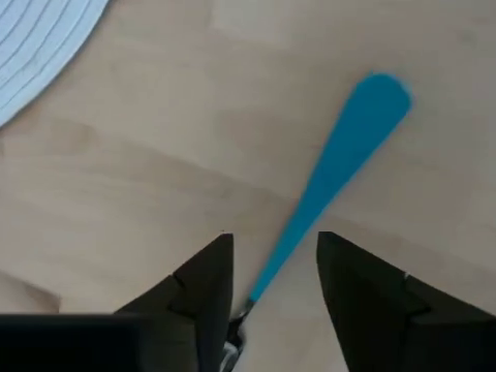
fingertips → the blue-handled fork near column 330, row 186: 32 millimeters
